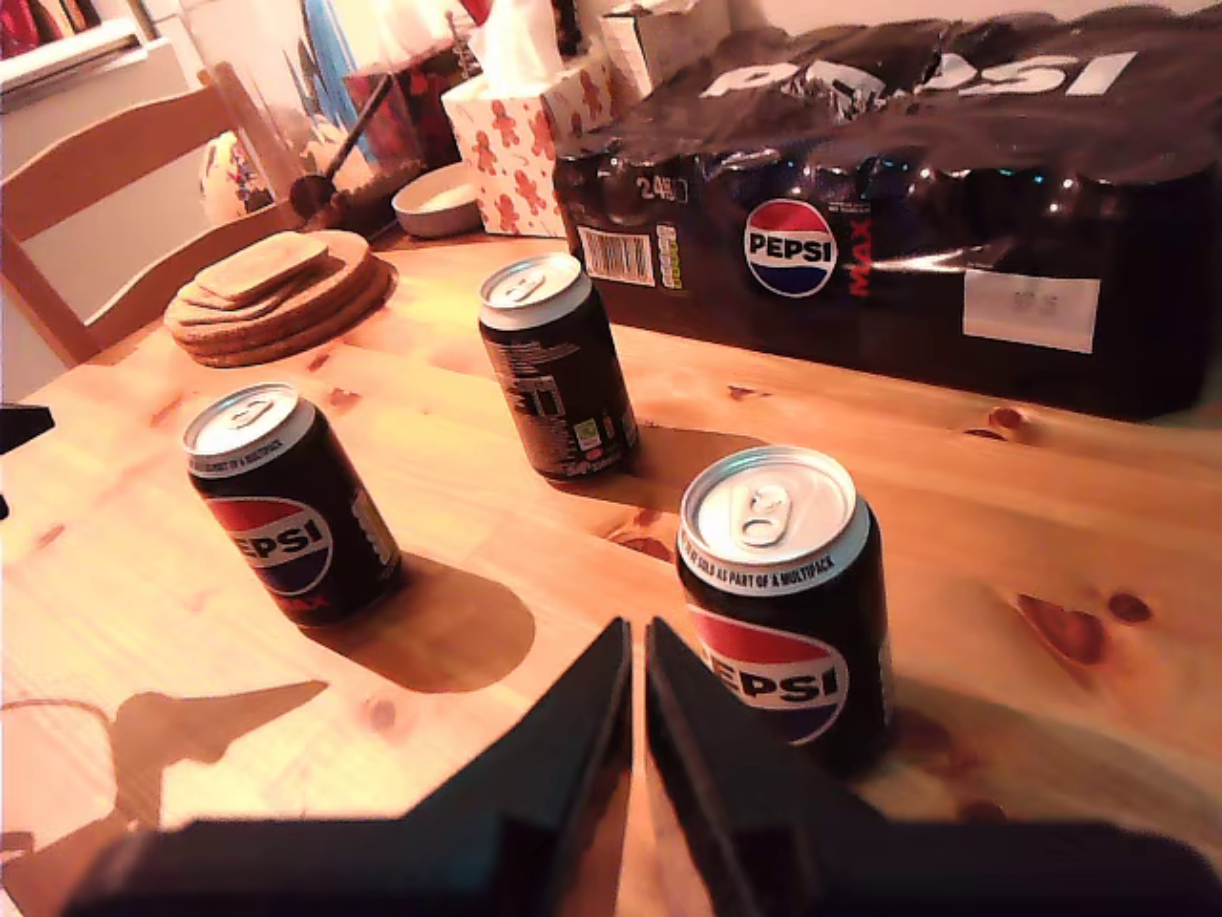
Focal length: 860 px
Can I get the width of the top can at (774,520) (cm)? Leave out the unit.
5.7

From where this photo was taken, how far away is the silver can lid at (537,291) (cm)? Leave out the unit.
42.3

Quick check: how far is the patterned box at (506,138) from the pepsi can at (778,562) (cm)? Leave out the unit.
57.2

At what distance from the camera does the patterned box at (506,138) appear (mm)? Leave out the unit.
716

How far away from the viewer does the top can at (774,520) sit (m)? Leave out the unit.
0.262

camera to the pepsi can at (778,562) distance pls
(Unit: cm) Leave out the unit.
24.8

